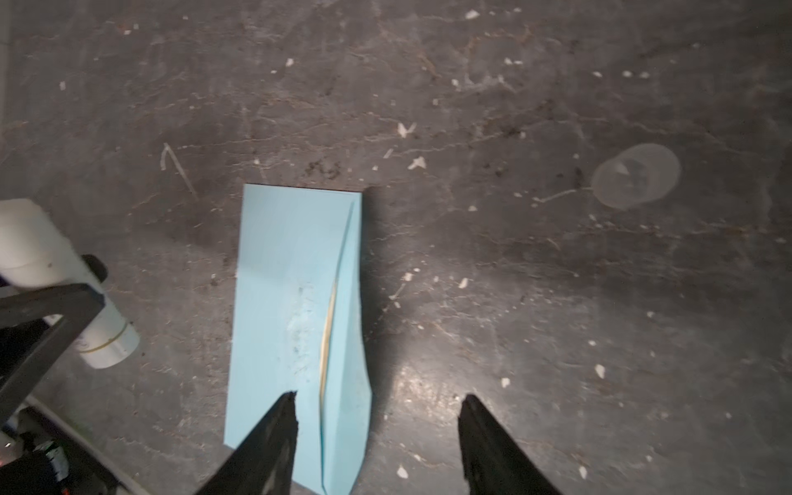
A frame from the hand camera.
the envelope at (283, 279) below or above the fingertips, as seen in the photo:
Above
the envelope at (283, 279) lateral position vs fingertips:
3 in left
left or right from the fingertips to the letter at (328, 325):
Left
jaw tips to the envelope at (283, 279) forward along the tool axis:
5 in
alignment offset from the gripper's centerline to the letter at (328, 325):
1 in left, 2 in down
